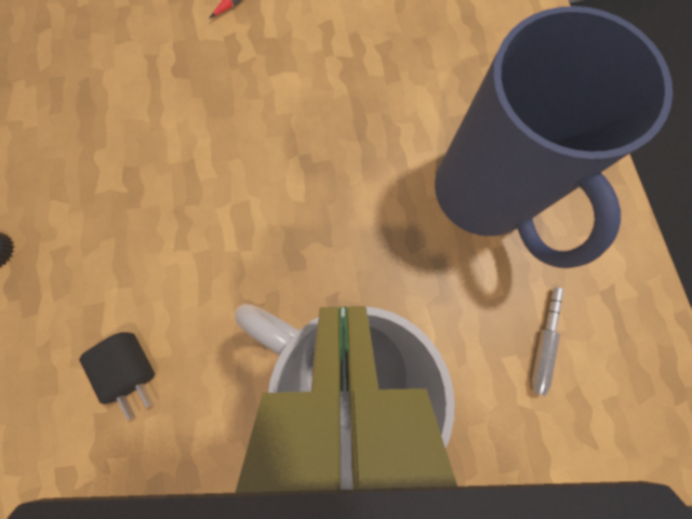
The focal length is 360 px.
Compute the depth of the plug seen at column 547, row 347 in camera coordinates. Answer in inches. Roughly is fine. The plug seen at column 547, row 347 sits about 9 inches away.
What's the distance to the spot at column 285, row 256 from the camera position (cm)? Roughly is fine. The depth is 25 centimetres.
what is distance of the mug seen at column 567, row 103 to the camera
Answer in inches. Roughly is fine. Roughly 8 inches from the viewpoint.
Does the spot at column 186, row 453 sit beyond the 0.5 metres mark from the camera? nope
